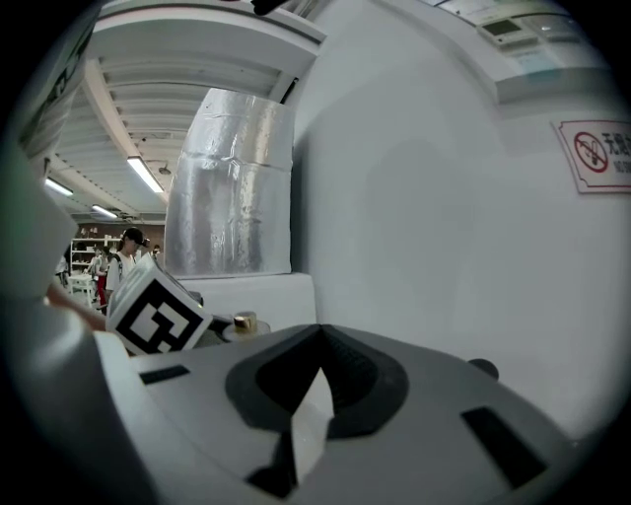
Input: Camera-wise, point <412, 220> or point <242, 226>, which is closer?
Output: Point <412, 220>.
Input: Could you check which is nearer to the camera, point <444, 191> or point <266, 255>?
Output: Point <444, 191>.
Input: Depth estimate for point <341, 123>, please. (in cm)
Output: 38.4 centimetres.
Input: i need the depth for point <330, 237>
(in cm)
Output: 41.9 centimetres.
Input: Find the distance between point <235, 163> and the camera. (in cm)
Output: 36.4 centimetres.
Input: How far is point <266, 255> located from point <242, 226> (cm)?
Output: 10.7 centimetres.
